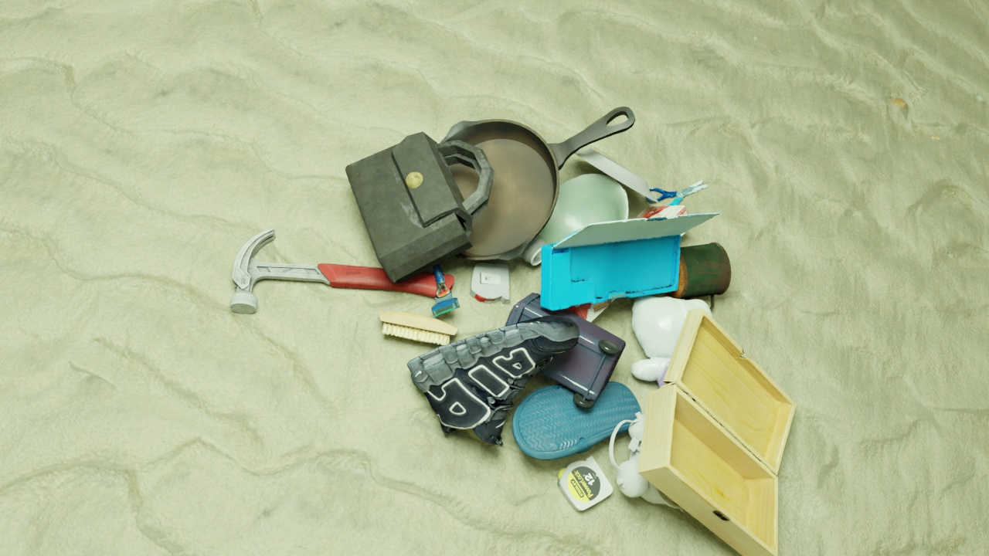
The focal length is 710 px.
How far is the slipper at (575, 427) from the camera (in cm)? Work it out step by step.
Edges: (512, 433), (636, 398)
Actual span across the line of sight ≈ 18.1 cm
Span in the image = √((636 - 512)² + (433 - 398)²) = 129 px
Distance = focal length · actual span / span in the image = 710 · 18.1 / 129 = 99.6 cm
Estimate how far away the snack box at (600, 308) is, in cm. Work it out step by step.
Edges: (672, 204), (579, 316)
Actual span across the line of sight ≈ 22.8 cm
Span in the image = √((672 - 579)² + (316 - 204)²) = 146 px
Distance = focal length · actual span / span in the image = 710 · 22.8 / 146 = 110.9 cm
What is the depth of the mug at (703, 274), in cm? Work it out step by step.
Edges: (668, 294), (724, 249)
Actual span across the line of sight ≈ 11.4 cm
Span in the image = √((724 - 668)² + (294 - 249)²) = 72 px
Distance = focal length · actual span / span in the image = 710 · 11.4 / 72 = 112.4 cm
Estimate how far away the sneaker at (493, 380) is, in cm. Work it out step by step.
Edges: (413, 384), (579, 331)
Actual span across the line of sight ≈ 22.9 cm
Span in the image = √((579 - 413)² + (384 - 331)²) = 174 px
Distance = focal length · actual span / span in the image = 710 · 22.9 / 174 = 93.4 cm
